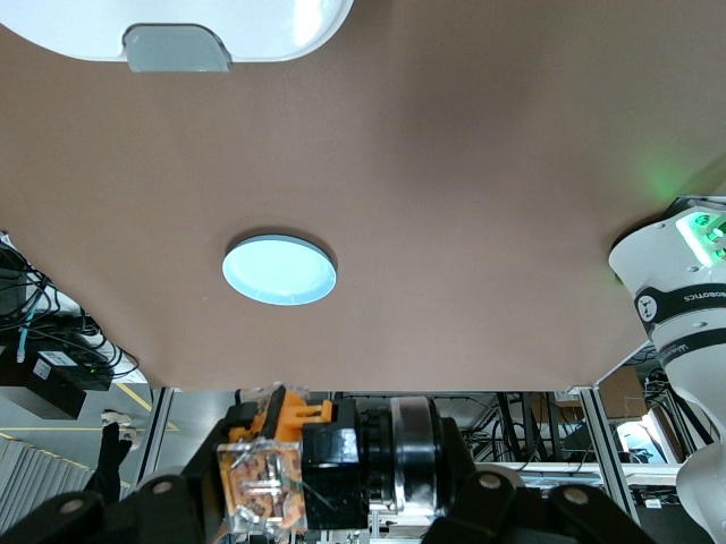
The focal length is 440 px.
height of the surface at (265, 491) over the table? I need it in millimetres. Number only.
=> 414
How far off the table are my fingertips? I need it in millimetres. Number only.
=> 389
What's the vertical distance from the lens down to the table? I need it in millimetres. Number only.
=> 435
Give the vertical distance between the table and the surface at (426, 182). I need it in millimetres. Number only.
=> 0
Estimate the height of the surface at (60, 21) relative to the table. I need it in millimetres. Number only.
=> 152
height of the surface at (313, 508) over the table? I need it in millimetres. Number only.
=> 418
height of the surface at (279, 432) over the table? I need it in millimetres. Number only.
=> 399
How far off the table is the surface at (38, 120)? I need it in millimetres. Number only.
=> 0
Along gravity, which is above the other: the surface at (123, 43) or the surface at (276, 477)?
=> surface at (276, 477)
